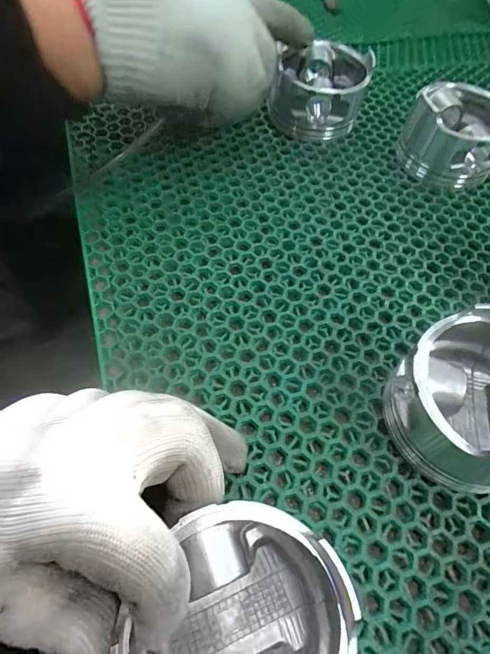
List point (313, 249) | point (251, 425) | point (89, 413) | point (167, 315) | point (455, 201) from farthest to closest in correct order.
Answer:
point (455, 201) > point (313, 249) > point (167, 315) > point (251, 425) > point (89, 413)

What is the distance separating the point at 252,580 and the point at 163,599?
0.195ft

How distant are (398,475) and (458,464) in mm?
29

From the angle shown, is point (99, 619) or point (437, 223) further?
point (437, 223)

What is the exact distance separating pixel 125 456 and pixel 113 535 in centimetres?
2.7

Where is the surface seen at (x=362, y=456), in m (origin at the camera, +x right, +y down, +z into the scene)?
(0.062, 0.069, 0.218)

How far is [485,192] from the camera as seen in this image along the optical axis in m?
0.33

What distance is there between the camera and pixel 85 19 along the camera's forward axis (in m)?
0.23

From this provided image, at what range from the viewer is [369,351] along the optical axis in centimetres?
24.7

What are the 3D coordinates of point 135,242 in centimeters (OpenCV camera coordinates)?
(-7.4, -5.7, 27.8)

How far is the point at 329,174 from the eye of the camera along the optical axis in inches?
12.96

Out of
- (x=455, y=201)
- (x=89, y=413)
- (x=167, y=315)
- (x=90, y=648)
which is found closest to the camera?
(x=90, y=648)

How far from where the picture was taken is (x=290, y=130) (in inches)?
13.53

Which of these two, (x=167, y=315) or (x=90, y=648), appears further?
(x=167, y=315)

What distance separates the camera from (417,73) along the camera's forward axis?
1.365 ft

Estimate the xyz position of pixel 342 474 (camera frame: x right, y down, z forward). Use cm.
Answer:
(5.0, 7.6, 21.0)

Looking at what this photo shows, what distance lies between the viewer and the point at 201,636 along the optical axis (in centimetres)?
16.4

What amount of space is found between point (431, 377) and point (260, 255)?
0.14 metres

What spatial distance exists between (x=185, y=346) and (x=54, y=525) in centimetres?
12.6

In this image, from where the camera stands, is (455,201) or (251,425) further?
(455,201)

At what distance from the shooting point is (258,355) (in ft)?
0.79

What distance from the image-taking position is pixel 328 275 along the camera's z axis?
0.28 metres

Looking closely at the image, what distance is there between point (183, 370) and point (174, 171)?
16.6cm
